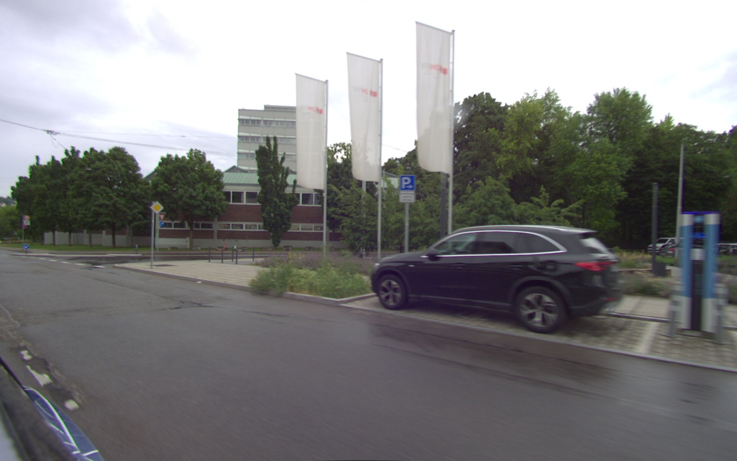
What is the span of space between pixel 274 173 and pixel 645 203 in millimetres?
43114

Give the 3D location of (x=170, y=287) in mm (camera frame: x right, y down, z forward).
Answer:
(-5685, 1659, 11309)

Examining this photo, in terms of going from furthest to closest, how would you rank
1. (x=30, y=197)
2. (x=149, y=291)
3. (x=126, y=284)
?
(x=30, y=197) → (x=126, y=284) → (x=149, y=291)

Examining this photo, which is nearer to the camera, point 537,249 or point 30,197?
point 537,249

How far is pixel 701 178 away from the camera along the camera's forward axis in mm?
44229

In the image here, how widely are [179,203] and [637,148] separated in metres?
50.6

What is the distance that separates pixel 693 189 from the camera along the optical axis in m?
45.1

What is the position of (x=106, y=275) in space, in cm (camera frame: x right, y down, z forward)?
(-986, 172, 1475)

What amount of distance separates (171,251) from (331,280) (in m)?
38.1

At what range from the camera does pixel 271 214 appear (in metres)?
43.4

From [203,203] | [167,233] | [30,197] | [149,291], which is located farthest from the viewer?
[30,197]

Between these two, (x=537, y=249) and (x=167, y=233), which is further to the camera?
(x=167, y=233)

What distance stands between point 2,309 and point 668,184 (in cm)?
5524

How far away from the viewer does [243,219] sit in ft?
161

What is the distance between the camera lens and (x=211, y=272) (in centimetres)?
1499

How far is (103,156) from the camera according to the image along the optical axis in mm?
46787

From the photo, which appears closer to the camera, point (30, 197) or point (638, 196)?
point (638, 196)

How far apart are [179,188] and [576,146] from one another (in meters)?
44.8

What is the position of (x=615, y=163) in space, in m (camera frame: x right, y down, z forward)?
(25.94, -6.55, 39.40)

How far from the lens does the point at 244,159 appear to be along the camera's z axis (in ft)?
260

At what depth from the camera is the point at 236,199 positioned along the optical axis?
5387 cm

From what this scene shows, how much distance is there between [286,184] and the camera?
4540cm

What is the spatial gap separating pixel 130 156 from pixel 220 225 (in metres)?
14.6
